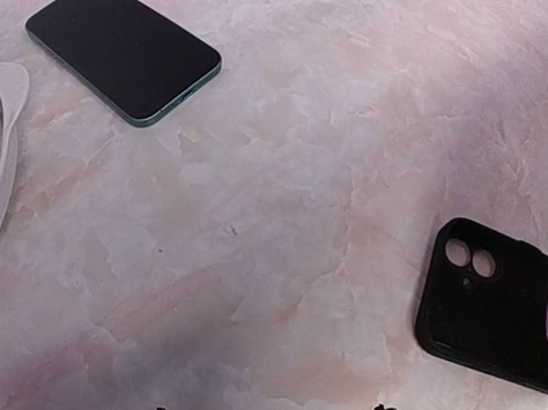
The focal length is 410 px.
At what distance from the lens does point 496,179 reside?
0.234m

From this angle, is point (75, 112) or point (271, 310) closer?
point (271, 310)

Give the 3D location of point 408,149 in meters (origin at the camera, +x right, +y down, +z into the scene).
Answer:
(0.080, -0.034, 0.234)

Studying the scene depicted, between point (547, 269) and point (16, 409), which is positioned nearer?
point (16, 409)

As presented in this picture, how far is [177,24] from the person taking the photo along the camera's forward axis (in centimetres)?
24.8

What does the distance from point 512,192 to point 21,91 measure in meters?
0.301

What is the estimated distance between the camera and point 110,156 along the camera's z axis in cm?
21.0

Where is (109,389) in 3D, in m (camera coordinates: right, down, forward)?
(-0.074, 0.082, 0.160)

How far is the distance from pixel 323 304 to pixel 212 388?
2.55 inches

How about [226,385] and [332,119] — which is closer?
[226,385]

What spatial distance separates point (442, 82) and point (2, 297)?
30.2cm

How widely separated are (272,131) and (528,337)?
18.3cm

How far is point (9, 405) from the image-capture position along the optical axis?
0.487 feet

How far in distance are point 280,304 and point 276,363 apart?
0.028 meters

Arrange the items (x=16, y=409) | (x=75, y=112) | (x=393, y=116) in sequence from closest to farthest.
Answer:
(x=16, y=409), (x=75, y=112), (x=393, y=116)

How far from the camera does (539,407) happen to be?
174 millimetres

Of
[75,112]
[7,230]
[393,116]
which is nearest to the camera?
[7,230]

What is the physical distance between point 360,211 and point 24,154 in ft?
0.631

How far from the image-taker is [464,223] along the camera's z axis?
0.208 m

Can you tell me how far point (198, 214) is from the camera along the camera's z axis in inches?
7.92

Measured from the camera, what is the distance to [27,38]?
246mm

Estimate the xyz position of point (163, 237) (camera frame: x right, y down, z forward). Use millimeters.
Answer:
(-54, 16, 194)

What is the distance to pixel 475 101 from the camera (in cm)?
26.2
